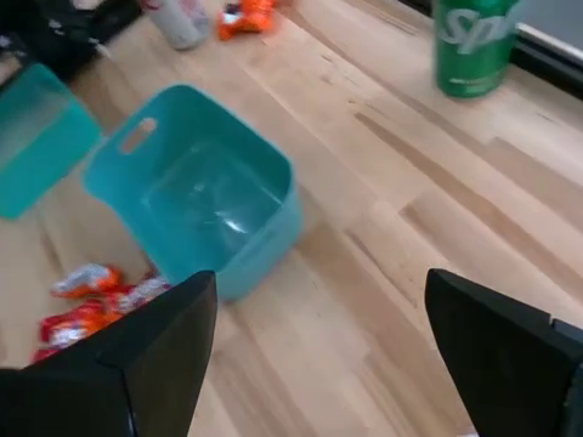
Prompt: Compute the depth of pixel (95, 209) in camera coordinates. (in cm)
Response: 47.0 cm.

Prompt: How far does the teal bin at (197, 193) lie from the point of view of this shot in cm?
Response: 42.8 cm.

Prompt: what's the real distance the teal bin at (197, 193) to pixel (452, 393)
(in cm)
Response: 30.4 cm.

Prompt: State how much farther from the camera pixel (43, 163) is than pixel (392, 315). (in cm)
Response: 16.3 cm.

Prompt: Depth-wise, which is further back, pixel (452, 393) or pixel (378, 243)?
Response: Pixel (378, 243).

